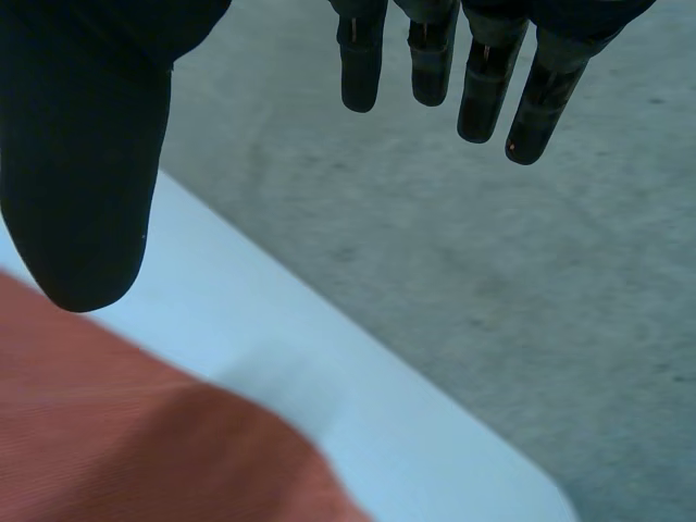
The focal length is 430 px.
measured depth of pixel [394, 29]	0.541 m
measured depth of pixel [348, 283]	0.613 m
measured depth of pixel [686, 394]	0.529 m
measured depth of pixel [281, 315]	0.515 m
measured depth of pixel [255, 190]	0.625 m
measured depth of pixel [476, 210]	0.553 m
